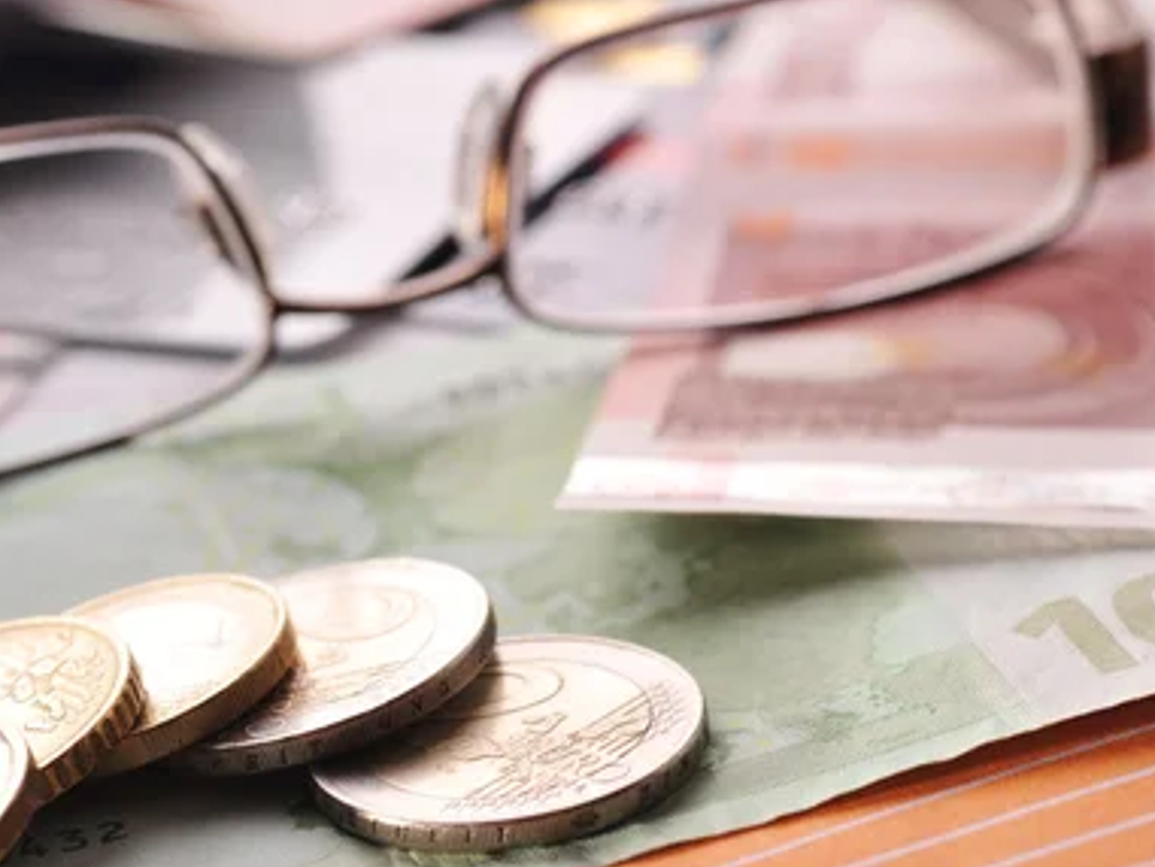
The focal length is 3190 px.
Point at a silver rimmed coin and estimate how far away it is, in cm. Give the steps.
Position in the image: (528, 750)
Opposite edges: (325, 810), (698, 698)
Span in the image = sqrt((698 - 325)^2 + (810 - 698)^2) = 389 px
Real span: about 2.5 cm
Depth = focal length * real span / span in the image = 3190 * 2.5 / 389 = 20.5 cm
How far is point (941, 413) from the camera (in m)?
0.245
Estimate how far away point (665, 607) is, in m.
0.223
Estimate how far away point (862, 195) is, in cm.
29.4
